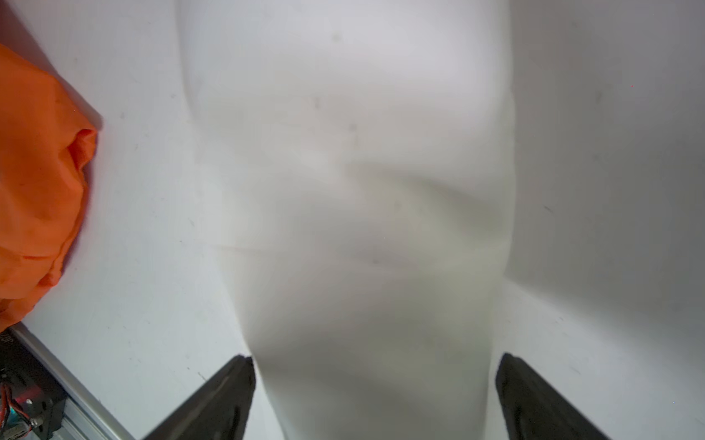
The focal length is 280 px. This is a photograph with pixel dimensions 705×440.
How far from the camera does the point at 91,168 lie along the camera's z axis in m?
0.197

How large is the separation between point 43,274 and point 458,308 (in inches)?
11.80

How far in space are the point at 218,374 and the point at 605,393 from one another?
0.505 feet

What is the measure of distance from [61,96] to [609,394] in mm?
329

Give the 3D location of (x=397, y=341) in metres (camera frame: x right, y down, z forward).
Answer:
(0.024, 0.059, 0.146)

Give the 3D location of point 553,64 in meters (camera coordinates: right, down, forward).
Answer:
(0.073, -0.053, 0.097)

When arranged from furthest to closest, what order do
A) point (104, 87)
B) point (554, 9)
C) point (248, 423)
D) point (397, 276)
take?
point (248, 423), point (104, 87), point (397, 276), point (554, 9)

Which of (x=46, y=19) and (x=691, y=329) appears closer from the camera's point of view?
(x=691, y=329)

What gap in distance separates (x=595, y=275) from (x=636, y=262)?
14 millimetres

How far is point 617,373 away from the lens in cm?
11.3

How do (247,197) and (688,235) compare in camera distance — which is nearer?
(688,235)

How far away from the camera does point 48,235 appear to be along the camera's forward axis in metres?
0.206

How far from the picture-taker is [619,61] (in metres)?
0.090

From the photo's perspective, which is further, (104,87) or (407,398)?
(104,87)

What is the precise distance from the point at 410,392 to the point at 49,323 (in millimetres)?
317

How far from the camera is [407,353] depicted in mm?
145

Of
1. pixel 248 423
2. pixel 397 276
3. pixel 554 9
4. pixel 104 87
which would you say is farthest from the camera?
pixel 248 423

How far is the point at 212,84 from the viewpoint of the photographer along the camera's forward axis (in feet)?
0.485

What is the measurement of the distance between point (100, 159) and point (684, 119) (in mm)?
296

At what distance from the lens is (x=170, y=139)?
16.7 cm

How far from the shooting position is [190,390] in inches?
8.45

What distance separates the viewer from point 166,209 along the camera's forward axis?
181 mm

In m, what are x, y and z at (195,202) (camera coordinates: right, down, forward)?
(-0.092, -0.010, 0.171)
